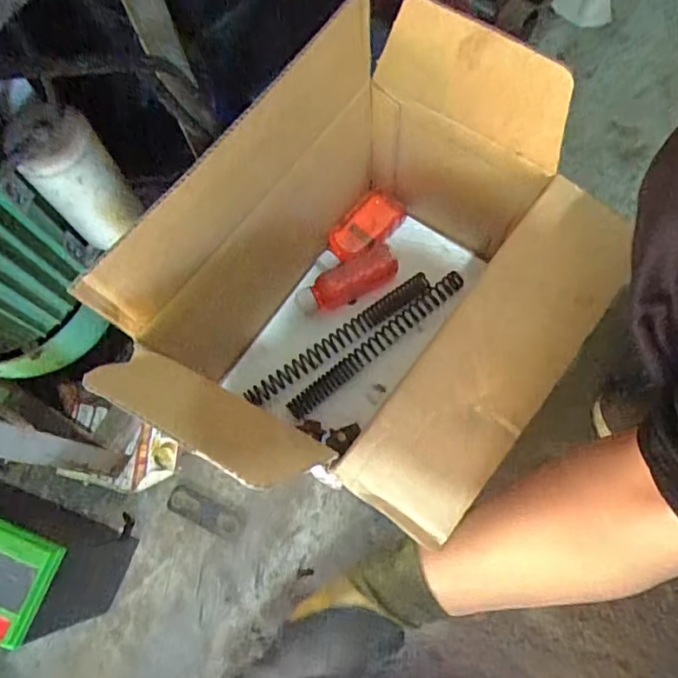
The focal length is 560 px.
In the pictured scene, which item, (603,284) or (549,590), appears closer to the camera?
(549,590)

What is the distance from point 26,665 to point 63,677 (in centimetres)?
3.9

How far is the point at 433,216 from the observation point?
659 mm

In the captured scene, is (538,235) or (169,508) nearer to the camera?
(538,235)

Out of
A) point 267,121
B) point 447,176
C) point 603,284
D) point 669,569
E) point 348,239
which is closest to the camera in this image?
point 669,569

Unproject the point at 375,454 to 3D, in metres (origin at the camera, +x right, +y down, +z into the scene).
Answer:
(0.027, 0.084, 0.405)

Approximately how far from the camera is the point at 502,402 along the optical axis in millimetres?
421

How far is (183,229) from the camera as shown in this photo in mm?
417

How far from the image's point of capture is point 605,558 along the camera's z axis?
13.55 inches

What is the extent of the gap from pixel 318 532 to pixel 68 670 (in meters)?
0.286

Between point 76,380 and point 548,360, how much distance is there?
518 mm

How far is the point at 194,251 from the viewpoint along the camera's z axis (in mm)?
454

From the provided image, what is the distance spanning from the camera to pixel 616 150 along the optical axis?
711mm

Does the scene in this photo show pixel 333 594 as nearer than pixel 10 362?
Yes

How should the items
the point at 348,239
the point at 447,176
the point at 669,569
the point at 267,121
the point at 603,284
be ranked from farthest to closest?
the point at 348,239 → the point at 447,176 → the point at 603,284 → the point at 267,121 → the point at 669,569

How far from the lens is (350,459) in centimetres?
40.2

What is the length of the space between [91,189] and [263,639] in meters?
0.448

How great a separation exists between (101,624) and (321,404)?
31.9cm

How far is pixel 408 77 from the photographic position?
19.08 inches

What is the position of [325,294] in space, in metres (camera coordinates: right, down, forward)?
(-0.015, -0.050, 0.623)

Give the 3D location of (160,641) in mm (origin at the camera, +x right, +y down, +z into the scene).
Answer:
(-182, 307, 566)

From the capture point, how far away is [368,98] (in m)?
0.523

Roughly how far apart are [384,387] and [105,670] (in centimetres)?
40.6
